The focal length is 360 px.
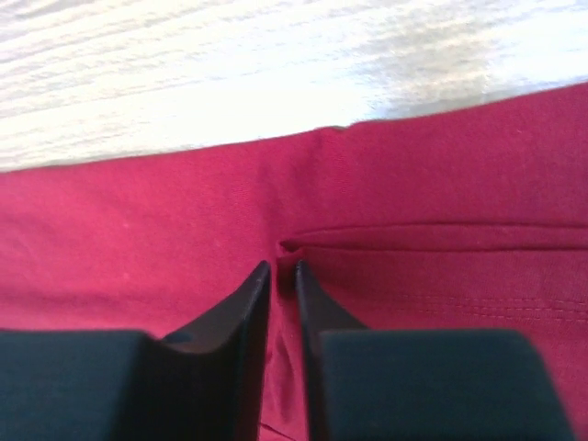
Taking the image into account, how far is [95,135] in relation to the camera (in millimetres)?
192

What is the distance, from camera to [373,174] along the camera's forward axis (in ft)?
0.45

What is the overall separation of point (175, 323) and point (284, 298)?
0.262 ft

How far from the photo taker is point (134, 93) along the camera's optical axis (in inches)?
6.84

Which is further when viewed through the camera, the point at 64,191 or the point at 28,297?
the point at 28,297

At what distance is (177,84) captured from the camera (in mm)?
163

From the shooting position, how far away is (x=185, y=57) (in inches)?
6.20

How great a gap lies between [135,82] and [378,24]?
11.6cm

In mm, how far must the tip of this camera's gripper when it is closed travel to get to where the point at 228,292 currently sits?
44

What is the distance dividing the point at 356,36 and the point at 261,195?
7.2 cm

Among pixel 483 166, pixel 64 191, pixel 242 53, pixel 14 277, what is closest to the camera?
pixel 483 166

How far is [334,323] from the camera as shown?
0.275ft

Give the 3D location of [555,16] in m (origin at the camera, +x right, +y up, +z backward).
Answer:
(0.077, 0.061, -0.106)

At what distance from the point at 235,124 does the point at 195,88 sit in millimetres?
25

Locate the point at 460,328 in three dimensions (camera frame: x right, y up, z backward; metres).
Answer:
(0.064, -0.041, -0.139)

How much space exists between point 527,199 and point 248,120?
0.360 ft

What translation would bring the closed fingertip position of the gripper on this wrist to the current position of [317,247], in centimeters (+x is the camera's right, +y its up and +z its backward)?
(1.5, 0.9, -0.2)

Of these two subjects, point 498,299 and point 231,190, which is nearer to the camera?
point 498,299

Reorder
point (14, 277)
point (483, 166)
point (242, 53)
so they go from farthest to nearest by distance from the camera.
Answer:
1. point (14, 277)
2. point (242, 53)
3. point (483, 166)

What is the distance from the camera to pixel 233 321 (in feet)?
0.28

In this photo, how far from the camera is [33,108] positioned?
0.672 ft

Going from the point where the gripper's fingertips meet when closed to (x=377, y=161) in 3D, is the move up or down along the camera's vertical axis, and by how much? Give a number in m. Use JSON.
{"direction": "up", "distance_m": 0.042}

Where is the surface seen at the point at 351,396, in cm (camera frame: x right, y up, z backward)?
(0.5, -1.5, -3.0)

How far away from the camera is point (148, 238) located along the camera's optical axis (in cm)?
19.3

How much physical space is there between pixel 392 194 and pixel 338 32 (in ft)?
0.20

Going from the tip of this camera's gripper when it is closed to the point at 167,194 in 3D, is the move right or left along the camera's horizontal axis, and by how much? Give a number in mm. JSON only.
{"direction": "left", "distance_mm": 58}

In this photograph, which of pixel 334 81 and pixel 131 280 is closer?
pixel 334 81
